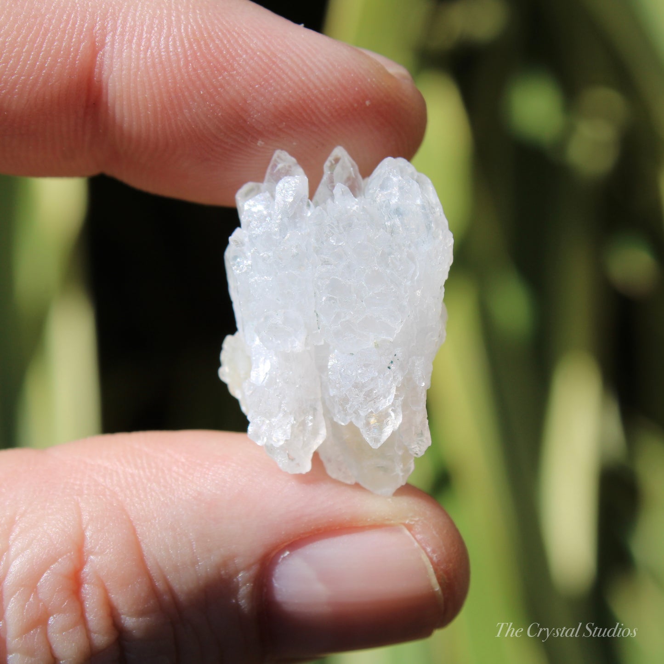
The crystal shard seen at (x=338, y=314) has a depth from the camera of 0.080 m.
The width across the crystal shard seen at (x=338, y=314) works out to 0.017 m.
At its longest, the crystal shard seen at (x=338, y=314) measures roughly 0.027 m.
